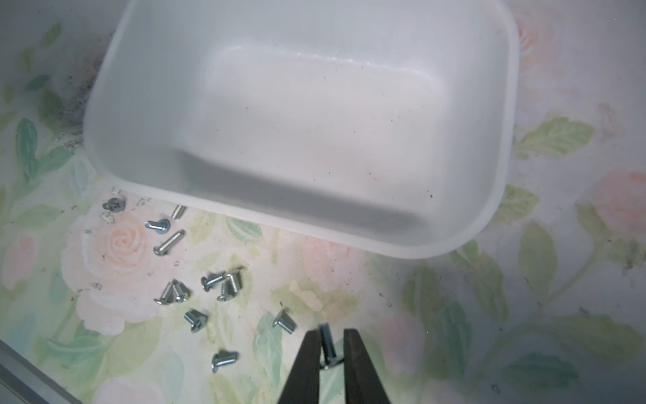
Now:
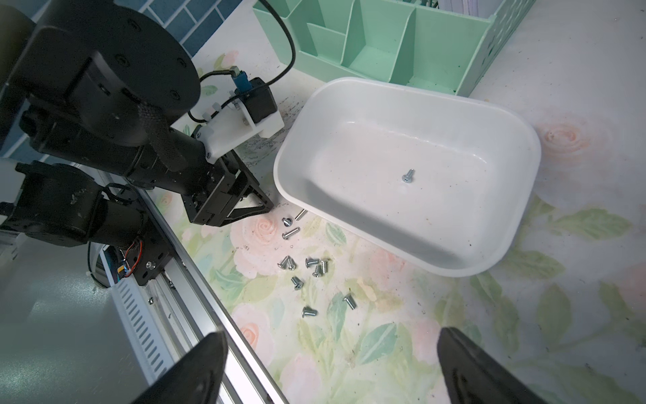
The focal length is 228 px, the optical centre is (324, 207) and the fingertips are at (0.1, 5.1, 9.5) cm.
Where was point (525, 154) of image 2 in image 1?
[498, 44]
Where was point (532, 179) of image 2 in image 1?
[514, 78]
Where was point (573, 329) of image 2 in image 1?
[561, 270]
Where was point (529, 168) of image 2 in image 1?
[508, 61]
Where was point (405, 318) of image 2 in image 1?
[368, 321]
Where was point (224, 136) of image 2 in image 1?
out of view
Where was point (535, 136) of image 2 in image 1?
[506, 15]
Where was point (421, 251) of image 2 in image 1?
[369, 223]
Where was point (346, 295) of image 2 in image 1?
[277, 315]
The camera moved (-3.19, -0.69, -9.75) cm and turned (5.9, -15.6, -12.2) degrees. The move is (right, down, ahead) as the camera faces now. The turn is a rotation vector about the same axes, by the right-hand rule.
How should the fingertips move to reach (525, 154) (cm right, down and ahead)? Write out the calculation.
Match in image 1: (498, 44)
Lens distortion: small
Without the rotation = (498, 44) rotated by (-5.9, 15.6, 12.2) degrees = (648, 88)
Disparity in x = 648 − 525 = 123 px
Pixels from centre = 648 − 324 = 324 px
Depth = (focal length × move right − pixels from centre × move ahead) / disparity = (228 × (-3.19) − 324 × (-9.75)) / 123 = (-727.32 − (-3159)) / 123 = 2431.68 / 123 = 19.8 cm
Right of the camera ≈ 17.5 cm
Down from the camera ≈ -4.4 cm
From the fingertips = (right, down, depth) − fingertips = (17.5, -4.4, 19.8) − (0.1, 5.1, 9.5) = (17.4, -9.5, 10.3) cm
Between the fingers? no
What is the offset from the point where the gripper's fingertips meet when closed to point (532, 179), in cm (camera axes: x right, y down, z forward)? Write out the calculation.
Match in image 1: (514, 78)
Lens distortion: small
Without the rotation = (514, 78) rotated by (-5.9, 15.6, 12.2) degrees = (670, 130)
Disparity in x = 670 − 532 = 138 px
Pixels from centre = 670 − 324 = 346 px
Depth = (focal length × move right − pixels from centre × move ahead) / disparity = (228 × (-3.19) − 346 × (-9.75)) / 138 = (-727.32 − (-3373.5)) / 138 = 2646.18 / 138 = 19.2 cm
Right of the camera = (x − centre x) × depth / focal length = (532 − 324) × 19.2 / 228 = 17.5 cm
Down from the camera = (y − centre y) × depth / focal length = (179 − 207) × 19.2 / 228 = -2.4 cm
From the fingertips = (right, down, depth) − fingertips = (17.5, -2.4, 19.2) − (0.1, 5.1, 9.5) = (17.4, -7.5, 9.7) cm
Between the fingers? no
